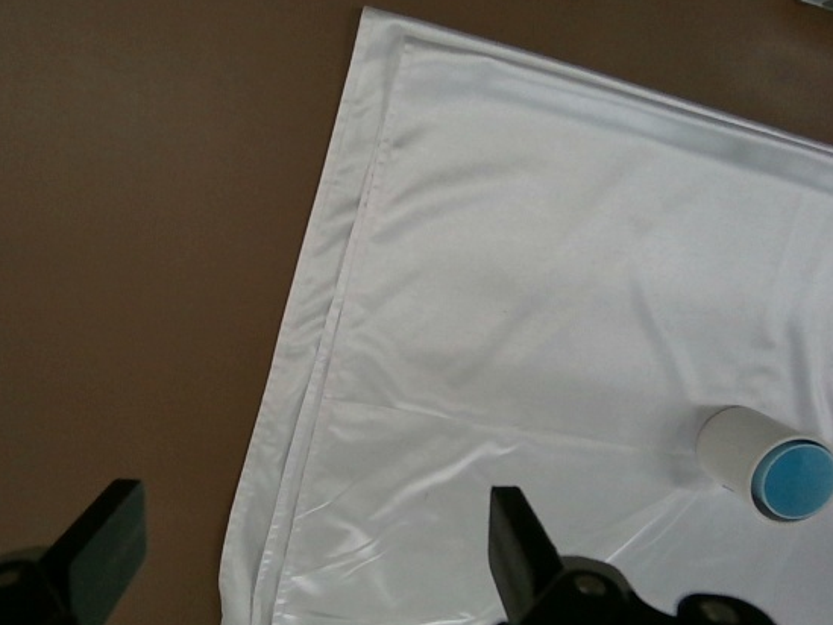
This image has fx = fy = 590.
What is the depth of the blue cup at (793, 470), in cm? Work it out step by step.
Physical span ≈ 7.8 cm
Edge pixels: (793, 440), (793, 519)
Span in pixels = 519 - 440 = 79 px
Depth = focal length × physical span / span in pixels = 590 × 7.8 / 79 = 58.3 cm
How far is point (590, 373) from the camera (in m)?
0.612
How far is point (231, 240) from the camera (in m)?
0.564
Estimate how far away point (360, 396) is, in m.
0.598
